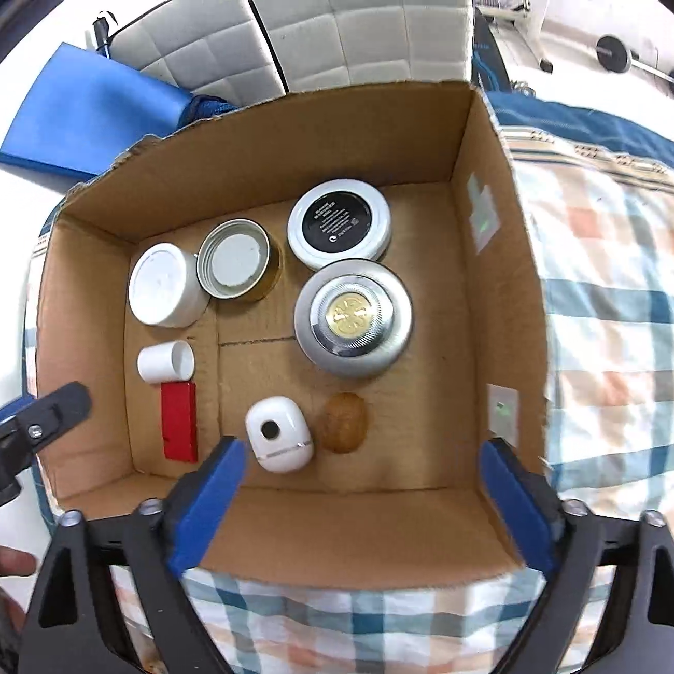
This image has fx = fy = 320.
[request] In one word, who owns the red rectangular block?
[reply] Unknown
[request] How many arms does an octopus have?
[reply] An octopus has eight arms.
[request] What's the grasp width for the brown nut at <344, 422> in centimeters?
[reply] 3.5 centimeters.
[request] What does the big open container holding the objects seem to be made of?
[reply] It seems to be made of brown corrugated cardboard.
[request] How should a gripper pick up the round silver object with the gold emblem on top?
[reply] Grip it gently around its outer metal rim and lift it straight up, as its smooth surface may be slippery.
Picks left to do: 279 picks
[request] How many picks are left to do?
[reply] 279 picks
